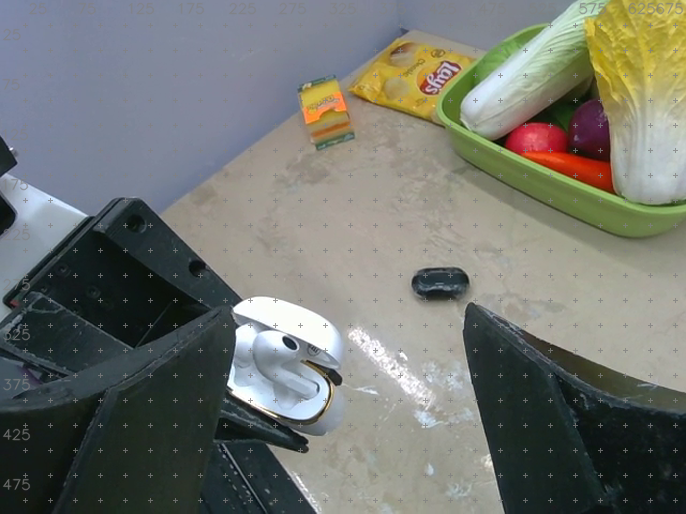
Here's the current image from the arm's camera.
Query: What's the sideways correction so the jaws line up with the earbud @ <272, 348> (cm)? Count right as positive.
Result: -2.8
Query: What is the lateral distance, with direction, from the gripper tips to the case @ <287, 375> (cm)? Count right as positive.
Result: -2.3
